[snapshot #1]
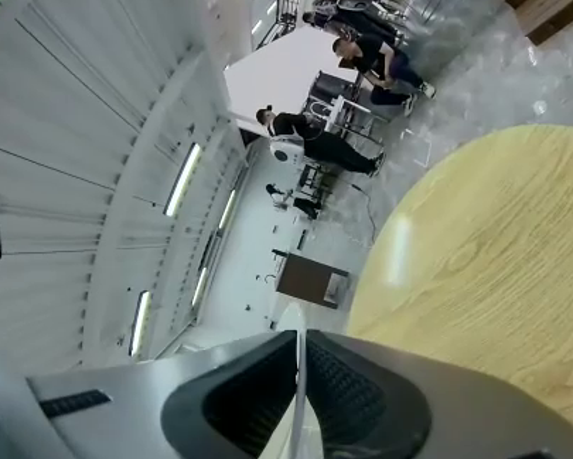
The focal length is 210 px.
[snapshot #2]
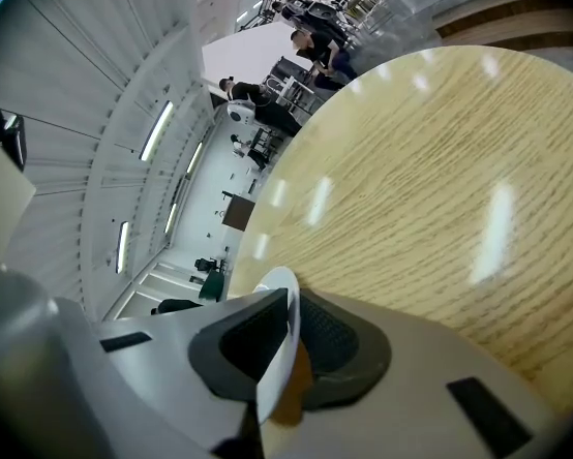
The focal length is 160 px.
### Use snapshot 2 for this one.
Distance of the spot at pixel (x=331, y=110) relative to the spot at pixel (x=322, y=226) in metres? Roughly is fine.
0.18 m

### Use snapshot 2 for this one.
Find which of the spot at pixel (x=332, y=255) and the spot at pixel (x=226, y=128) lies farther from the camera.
the spot at pixel (x=226, y=128)

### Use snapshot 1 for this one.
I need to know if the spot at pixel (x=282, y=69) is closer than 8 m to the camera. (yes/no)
yes

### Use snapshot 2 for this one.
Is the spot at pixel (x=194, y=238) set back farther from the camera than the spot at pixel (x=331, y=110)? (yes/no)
yes

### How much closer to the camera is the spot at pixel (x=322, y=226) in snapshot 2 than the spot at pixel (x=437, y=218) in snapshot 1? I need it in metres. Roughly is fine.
0.16 m

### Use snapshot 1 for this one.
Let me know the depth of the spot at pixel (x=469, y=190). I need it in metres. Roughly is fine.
0.25 m

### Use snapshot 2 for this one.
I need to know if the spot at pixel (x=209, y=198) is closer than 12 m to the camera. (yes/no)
yes

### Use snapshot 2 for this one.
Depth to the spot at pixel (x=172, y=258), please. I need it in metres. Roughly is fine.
5.12 m

